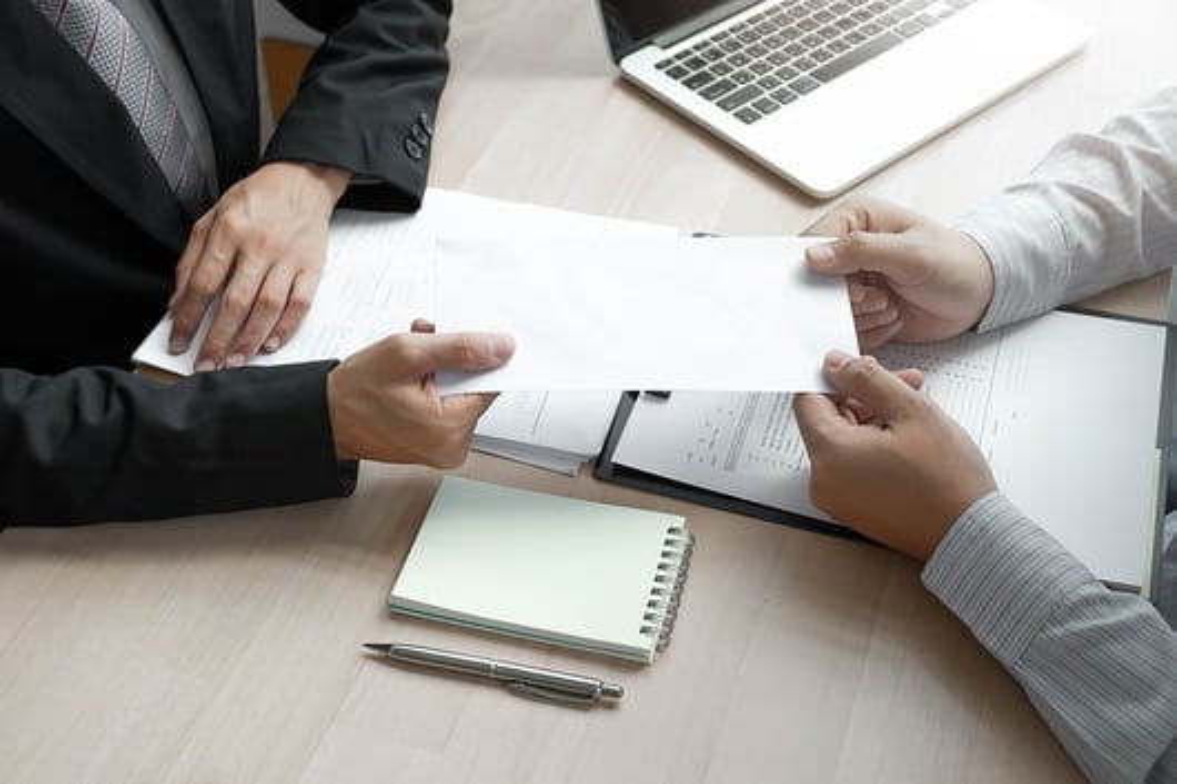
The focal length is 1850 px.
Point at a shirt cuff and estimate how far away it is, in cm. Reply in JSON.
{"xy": [1002, 576], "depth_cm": 94.5}
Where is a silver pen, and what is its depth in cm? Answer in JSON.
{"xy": [505, 674], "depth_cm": 93.9}
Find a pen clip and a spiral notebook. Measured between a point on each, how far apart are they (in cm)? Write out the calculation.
Pen clip: pixel (551, 694), depth ~ 93.4 cm
Spiral notebook: pixel (547, 569), depth ~ 97.6 cm
Offset across the image ~ 5.9 cm
Depth offset = 97.6 - 93.4 = 4.2 cm
Total distance = sqrt(offset across the image**2 + depth offset**2) = sqrt(5.9**2 + 4.2**2) = 7.2 cm
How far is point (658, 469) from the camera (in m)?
1.026
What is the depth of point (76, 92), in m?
1.135
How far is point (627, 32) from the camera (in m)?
1.286
